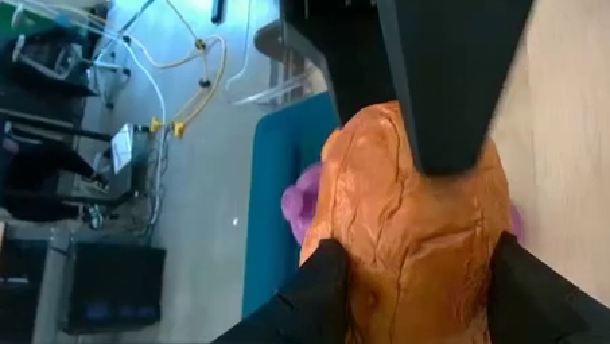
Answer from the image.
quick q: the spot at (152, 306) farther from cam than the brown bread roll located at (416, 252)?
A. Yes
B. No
A
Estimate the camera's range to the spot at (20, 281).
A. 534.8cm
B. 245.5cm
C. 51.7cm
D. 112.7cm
B
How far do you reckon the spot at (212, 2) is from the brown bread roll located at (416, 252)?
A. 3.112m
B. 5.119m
A
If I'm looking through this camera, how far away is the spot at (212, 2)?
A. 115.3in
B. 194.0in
A
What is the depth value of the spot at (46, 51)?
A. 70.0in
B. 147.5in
B
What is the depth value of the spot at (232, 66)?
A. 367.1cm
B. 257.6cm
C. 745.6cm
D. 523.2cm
B
